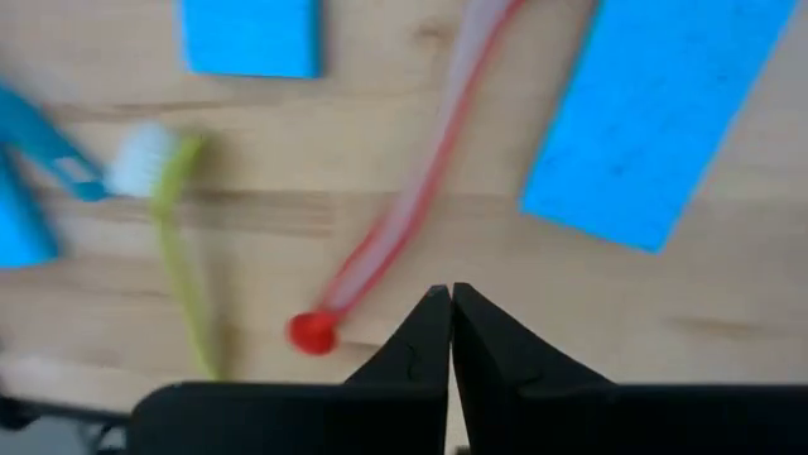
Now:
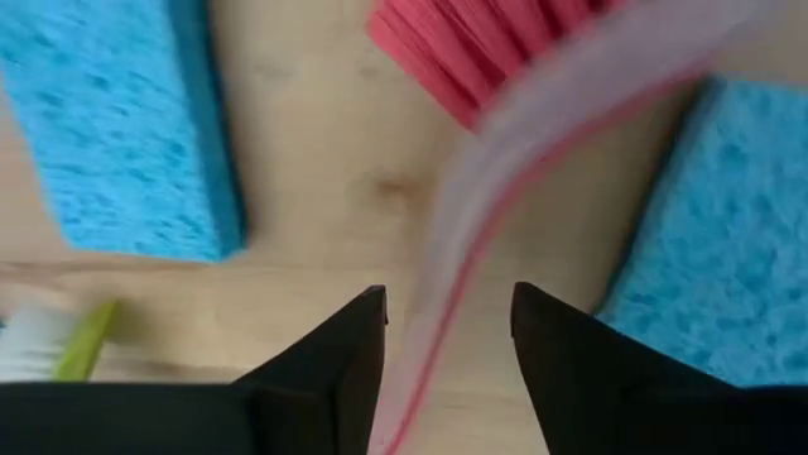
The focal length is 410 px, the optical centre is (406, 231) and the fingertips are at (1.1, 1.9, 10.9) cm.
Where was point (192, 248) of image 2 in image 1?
[291, 64]
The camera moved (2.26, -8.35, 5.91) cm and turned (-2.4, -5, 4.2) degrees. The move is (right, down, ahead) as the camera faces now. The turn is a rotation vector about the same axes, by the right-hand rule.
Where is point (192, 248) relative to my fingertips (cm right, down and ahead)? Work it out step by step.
In image 1: (291, 64)
Lens distortion: small
Corrected for the turn = (291, 64) rotated by (2.4, 5, -4.2) degrees = (315, 55)
Shift in y = 55 - 248 = -193 px
Pixels from centre = 55 - 231 = -176 px
Depth = (focal length × move down - pixels from centre × move ahead) / shift = (410 × (-8.35) - (-176) × 5.91) / (-193) = (-3423.5 - (-1040.16)) / (-193) = -2383.34 / (-193) = 12.3 cm
Right of the camera = (x - centre x) × depth / focal length = (192 - 406) × 12.3 / 410 = -6.4 cm
Down from the camera = (y - centre y) × depth / focal length = (248 - 231) × 12.3 / 410 = 0.5 cm
From the fingertips = (right, down, depth) - fingertips = (-6.4, 0.5, 12.3) - (1.1, 1.9, 10.9) = (-7.5, -1.4, 1.4) cm
Between the fingers? no
